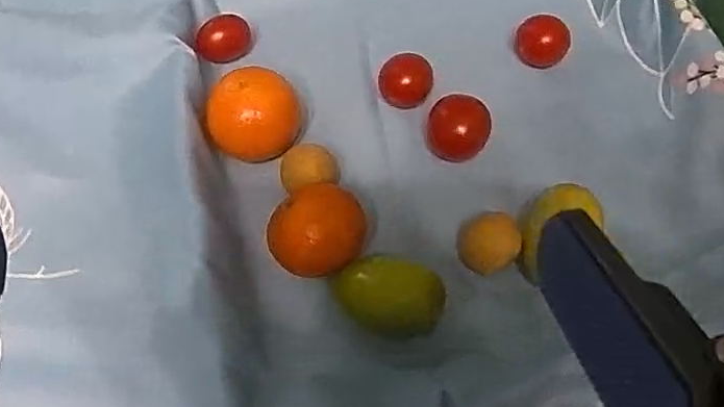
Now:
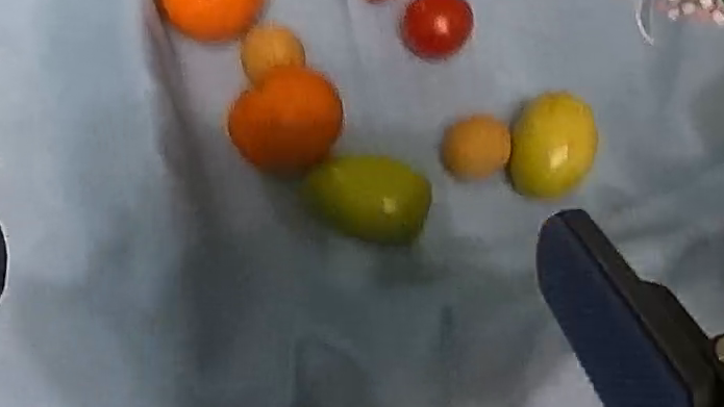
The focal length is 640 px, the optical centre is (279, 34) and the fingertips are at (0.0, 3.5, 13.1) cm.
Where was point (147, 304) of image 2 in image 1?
[196, 389]
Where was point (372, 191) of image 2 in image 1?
[391, 289]
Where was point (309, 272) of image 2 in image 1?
[336, 363]
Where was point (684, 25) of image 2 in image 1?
[702, 99]
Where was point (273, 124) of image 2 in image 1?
[303, 235]
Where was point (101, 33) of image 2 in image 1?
[158, 161]
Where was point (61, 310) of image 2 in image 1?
[129, 394]
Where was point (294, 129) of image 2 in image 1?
[321, 239]
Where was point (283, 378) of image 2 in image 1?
out of view
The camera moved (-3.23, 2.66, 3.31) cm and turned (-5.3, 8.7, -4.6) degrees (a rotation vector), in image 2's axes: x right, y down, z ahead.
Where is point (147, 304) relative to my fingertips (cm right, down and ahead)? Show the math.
Same point in image 1: (196, 389)
Lens distortion: large, but it mostly cancels out here
With the camera's turn undone = (196, 389) rotated by (5.3, -8.7, 4.6) degrees = (75, 314)
Parallax in x = 75 - 147 = -72 px
Pixels from centre = 75 - 279 = -204 px
Depth = (focal length * move right - pixels from centre * move ahead) / parallax = (640 * (-3.23) - (-204) * 3.31) / (-72) = (-2067.2 - (-675.24)) / (-72) = -1391.96 / (-72) = 19.3 cm
Right of the camera ~ -4.4 cm
Down from the camera ~ 8.9 cm
Offset = (right, down, depth) - fingertips = (-4.4, 8.9, 19.3) - (0.0, 3.5, 13.1) = (-4.4, 5.4, 6.2) cm
Is that point where the fingertips would close? no
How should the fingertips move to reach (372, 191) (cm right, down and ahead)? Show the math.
Same point in image 1: (391, 289)
Lens distortion: large, but it mostly cancels out here
With the camera's turn undone = (391, 289) rotated by (5.3, -8.7, 4.6) degrees = (273, 224)
Parallax in x = 273 - 372 = -99 px
Pixels from centre = 273 - 279 = -6 px
Depth = (focal length * move right - pixels from centre * move ahead) / parallax = (640 * (-3.23) - (-6) * 3.31) / (-99) = (-2067.2 - (-19.86)) / (-99) = -2047.34 / (-99) = 20.7 cm
Right of the camera ~ 3.1 cm
Down from the camera ~ 5.3 cm
Offset = (right, down, depth) - fingertips = (3.1, 5.3, 20.7) - (0.0, 3.5, 13.1) = (3.1, 1.8, 7.6) cm
Is that point where the fingertips would close? no
